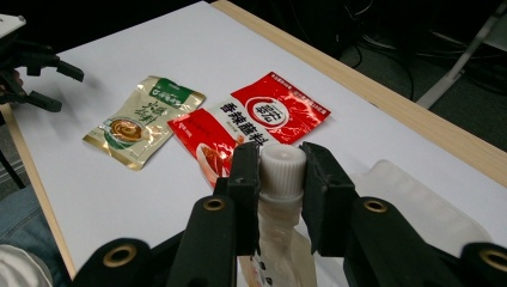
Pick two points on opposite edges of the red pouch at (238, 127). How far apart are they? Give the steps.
True span ≈ 22.3 cm
Edges: (192, 153), (303, 92)
Span in pixels = √((303 - 192)² + (153 - 92)²) = 127 px
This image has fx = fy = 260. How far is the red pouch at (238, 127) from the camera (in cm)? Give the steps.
Distance from the camera = focal length · true span / span in pixels = 260 · 22.3 / 127 = 45.7 cm
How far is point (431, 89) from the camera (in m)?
1.461
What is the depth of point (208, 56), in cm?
56.1
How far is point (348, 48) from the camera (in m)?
1.751
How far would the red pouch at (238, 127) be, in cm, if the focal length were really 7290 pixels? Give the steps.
Distance from the camera = focal length · true span / span in pixels = 7290 · 22.3 / 127 = 1280.1 cm
